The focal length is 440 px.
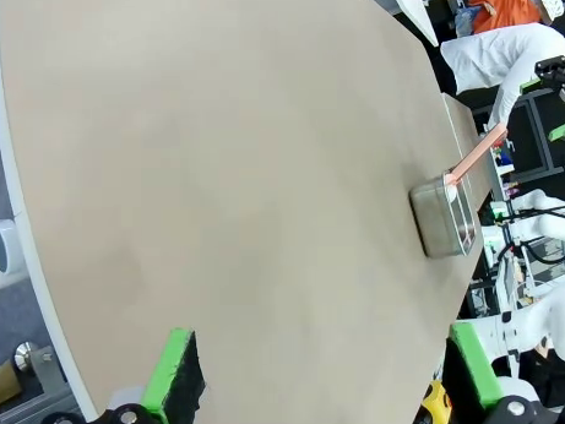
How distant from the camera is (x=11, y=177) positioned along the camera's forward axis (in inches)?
6.36

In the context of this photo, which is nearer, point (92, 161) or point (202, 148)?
point (92, 161)

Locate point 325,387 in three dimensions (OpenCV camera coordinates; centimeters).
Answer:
(3.0, 12.9, 30.8)

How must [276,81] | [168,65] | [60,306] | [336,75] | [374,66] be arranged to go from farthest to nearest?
[374,66]
[336,75]
[276,81]
[168,65]
[60,306]

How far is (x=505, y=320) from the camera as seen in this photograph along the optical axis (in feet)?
3.288

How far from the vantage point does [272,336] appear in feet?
0.901

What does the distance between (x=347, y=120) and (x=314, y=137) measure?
0.100 metres

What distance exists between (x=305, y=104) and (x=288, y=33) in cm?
7.9

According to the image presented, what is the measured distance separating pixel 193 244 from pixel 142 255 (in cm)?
3.7

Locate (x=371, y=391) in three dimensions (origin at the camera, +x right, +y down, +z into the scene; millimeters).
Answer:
(77, 159, 367)

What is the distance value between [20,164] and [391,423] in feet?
1.236

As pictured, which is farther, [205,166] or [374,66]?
[374,66]

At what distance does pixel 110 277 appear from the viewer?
0.623ft

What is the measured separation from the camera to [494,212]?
2.444 m

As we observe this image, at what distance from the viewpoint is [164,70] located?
253mm

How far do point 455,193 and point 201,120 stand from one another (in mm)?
499

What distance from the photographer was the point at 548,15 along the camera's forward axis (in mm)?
2372

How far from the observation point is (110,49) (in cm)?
21.9

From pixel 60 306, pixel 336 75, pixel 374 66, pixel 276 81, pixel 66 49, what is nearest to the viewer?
pixel 60 306

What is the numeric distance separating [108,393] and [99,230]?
7.2cm

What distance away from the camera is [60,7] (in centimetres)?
19.3

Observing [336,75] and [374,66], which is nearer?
[336,75]

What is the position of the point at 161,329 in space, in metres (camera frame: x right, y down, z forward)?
(-0.059, 0.056, 0.205)
